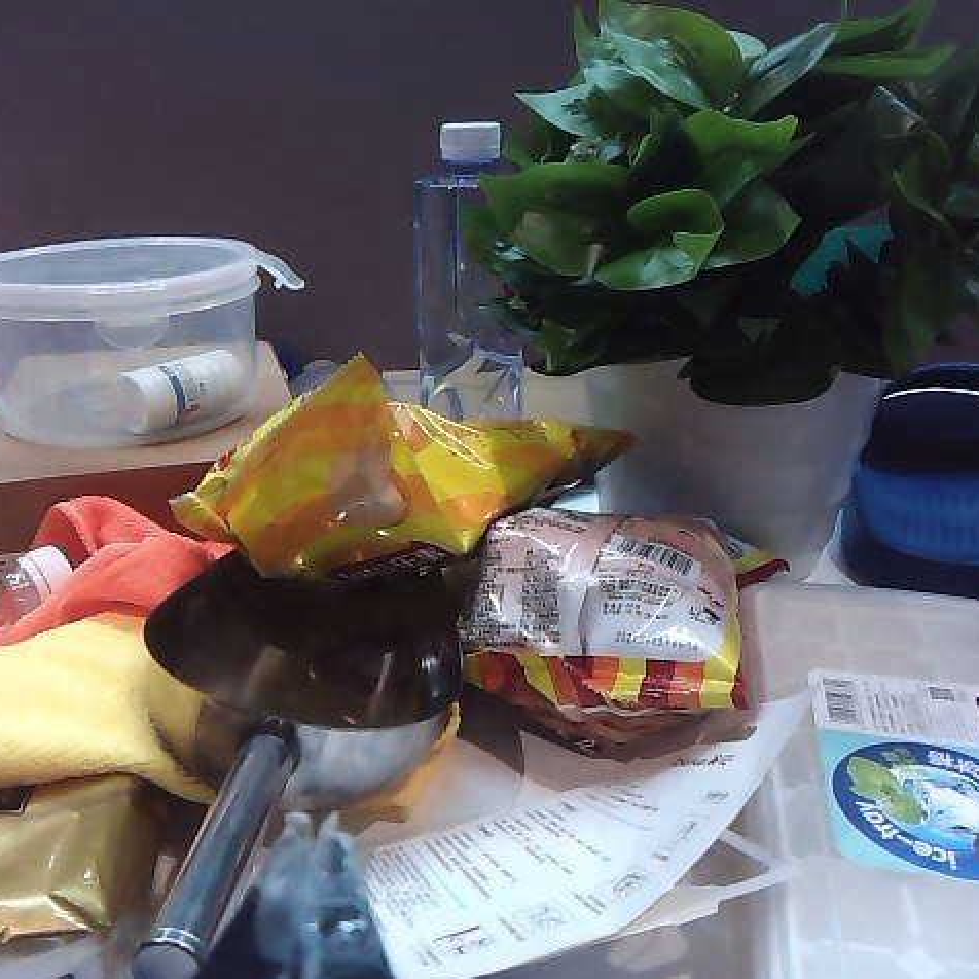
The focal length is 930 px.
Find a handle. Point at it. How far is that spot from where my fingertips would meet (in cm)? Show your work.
Where the fingertips would meet: pixel (304, 854), depth ≈ 9.6 cm
Handle: pixel (186, 926), depth ≈ 21.6 cm
Forward = object depth - fingertip depth = 21.6 - 9.6 = 12.0 cm
Right of the fingertips ≈ -3.9 cm
Down from the fingertips ≈ 6.3 cm
Distance = √(forward² + right² + down²) = √(12.0² + (-3.9)² + 6.3²) = 14.1 cm
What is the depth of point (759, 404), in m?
0.379
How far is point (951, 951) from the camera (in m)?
0.247
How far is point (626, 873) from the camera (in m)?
0.272
